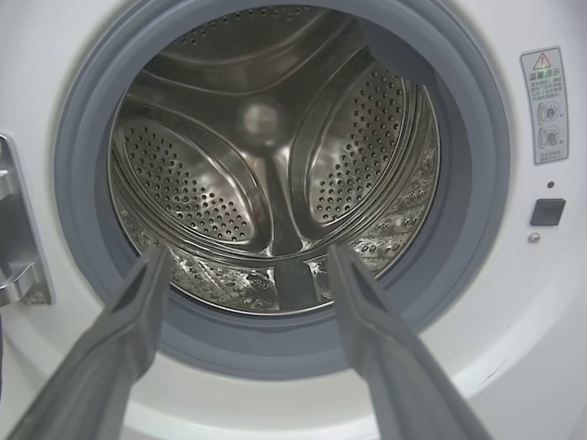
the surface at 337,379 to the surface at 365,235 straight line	376 millimetres.
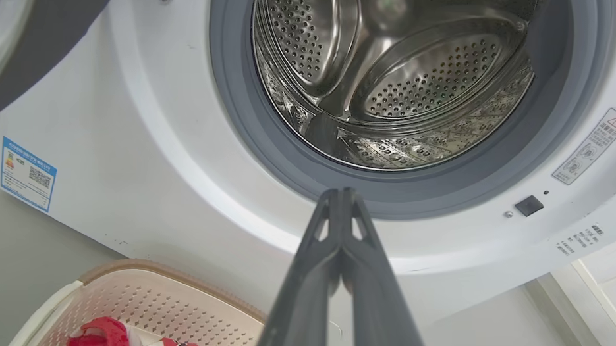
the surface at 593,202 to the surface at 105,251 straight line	654 millimetres.
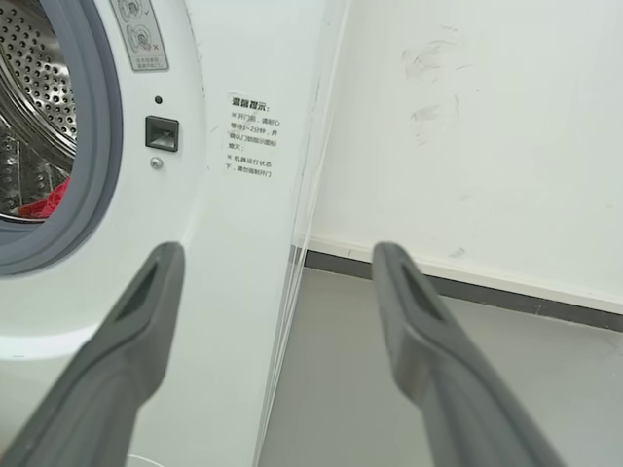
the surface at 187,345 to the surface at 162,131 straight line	177 millimetres.
